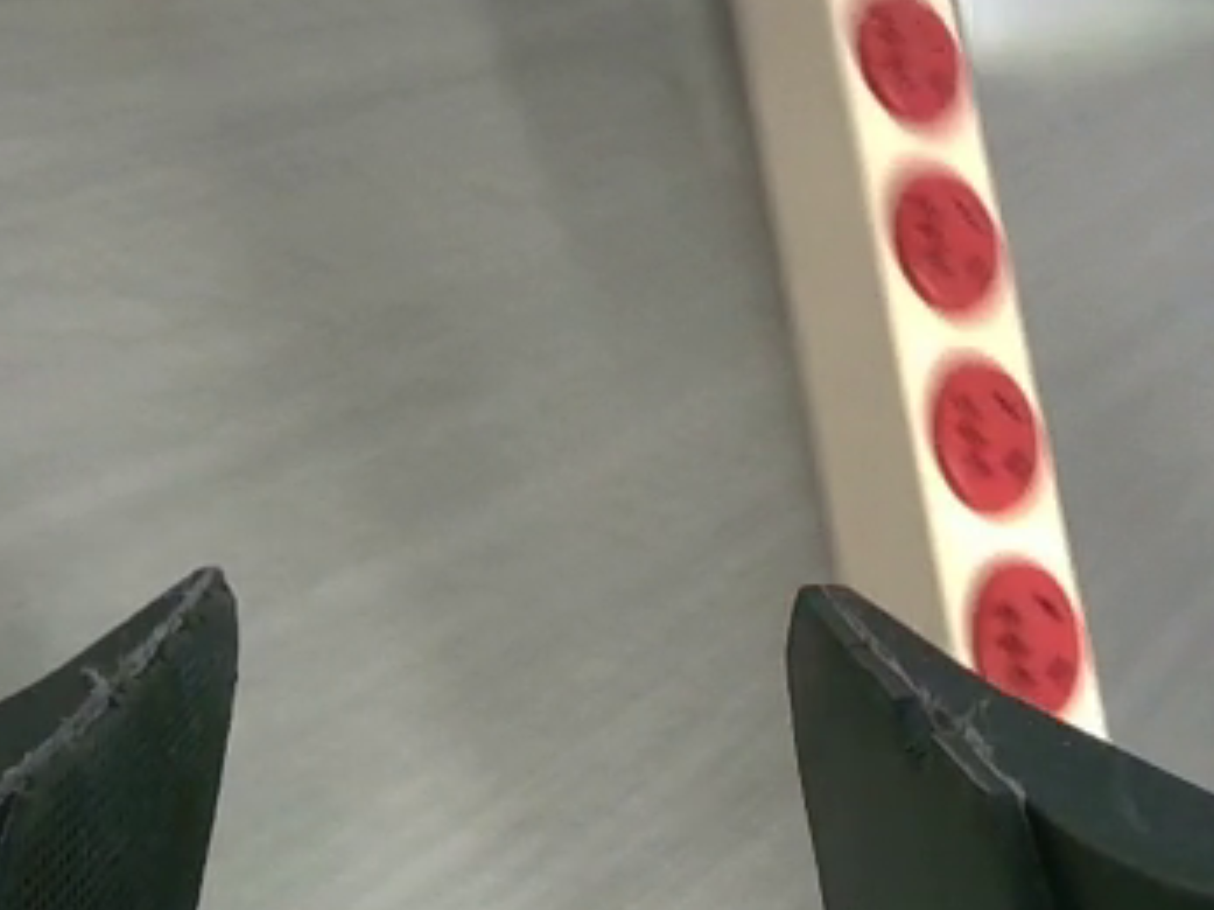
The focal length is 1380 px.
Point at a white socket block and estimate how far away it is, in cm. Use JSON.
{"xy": [939, 477], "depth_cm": 28.8}
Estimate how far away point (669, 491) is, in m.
0.28
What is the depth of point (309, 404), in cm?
23.4
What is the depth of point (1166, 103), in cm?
45.7
